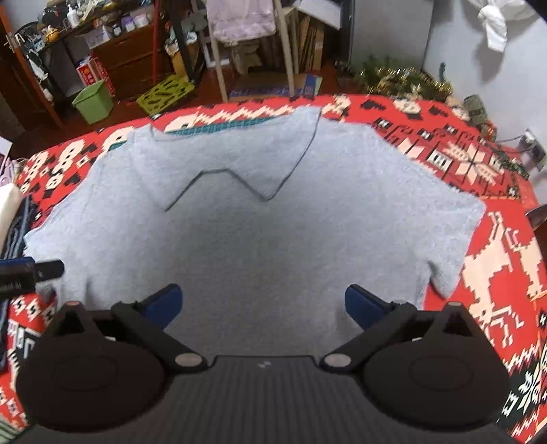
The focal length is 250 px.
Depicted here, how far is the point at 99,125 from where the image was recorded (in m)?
1.331

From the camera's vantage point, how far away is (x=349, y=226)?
0.235 metres

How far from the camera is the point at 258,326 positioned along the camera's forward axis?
0.647 ft

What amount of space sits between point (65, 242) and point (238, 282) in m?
0.244

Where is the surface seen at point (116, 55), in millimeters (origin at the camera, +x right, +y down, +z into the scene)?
(-953, -1086, 1139)

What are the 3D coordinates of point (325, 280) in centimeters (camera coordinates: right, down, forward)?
(5.2, 4.9, 21.2)

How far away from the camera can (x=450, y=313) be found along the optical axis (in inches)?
2.73

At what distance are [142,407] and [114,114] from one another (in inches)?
71.86

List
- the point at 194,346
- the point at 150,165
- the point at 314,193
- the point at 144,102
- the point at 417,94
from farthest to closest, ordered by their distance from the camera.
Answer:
the point at 144,102
the point at 417,94
the point at 150,165
the point at 314,193
the point at 194,346

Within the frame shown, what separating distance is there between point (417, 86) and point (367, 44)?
36.4 centimetres

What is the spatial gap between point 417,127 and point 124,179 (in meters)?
0.425

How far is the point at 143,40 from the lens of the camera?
3.579 feet

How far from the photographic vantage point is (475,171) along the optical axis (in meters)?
0.258

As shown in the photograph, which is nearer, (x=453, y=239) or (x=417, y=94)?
(x=453, y=239)

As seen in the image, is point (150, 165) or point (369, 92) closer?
point (150, 165)

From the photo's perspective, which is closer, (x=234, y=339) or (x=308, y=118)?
(x=234, y=339)

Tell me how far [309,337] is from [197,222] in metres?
0.156

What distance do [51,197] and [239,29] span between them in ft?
2.903

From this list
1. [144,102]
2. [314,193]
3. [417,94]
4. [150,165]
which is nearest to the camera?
[314,193]

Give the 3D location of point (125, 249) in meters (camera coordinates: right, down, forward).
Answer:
(-0.153, 0.027, 0.247)

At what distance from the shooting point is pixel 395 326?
0.228ft

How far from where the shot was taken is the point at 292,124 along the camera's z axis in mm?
303

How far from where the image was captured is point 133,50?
113.4 centimetres
